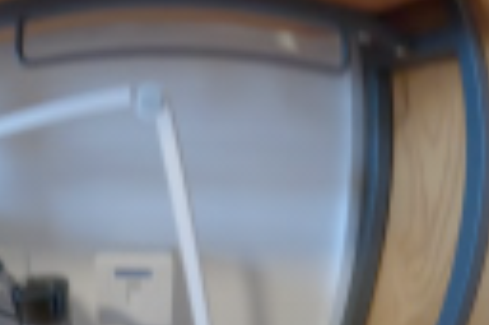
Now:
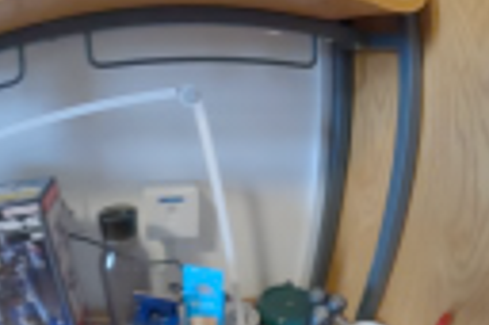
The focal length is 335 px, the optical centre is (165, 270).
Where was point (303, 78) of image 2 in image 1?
[328, 109]
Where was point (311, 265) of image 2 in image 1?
out of view
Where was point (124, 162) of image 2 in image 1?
[78, 215]
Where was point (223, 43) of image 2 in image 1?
[220, 57]
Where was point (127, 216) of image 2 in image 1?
[55, 292]
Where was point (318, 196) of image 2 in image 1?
[344, 275]
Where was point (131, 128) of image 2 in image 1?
[90, 168]
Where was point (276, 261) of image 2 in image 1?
out of view
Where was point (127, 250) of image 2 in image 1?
out of view
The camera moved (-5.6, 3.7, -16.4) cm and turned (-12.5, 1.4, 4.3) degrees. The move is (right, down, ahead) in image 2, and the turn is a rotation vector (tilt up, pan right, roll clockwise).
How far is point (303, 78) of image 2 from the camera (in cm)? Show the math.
In image 1: (328, 109)
Lens distortion: too large to triangulate
Depth by eye ≈ 47.1 cm
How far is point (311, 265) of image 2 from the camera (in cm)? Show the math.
In image 1: out of view, so can't triangulate
Depth by eye ≈ 65.5 cm
